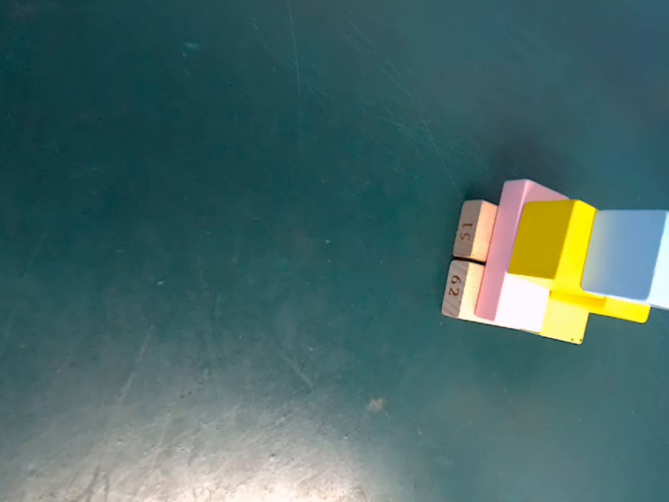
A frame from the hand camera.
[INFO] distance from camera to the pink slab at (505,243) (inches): 8
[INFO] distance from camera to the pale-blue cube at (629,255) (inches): 6
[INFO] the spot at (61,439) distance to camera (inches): 7
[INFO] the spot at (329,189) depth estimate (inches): 8
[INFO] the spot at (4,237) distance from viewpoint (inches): 6
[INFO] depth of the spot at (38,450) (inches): 6
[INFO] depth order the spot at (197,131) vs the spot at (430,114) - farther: spot at (430,114)
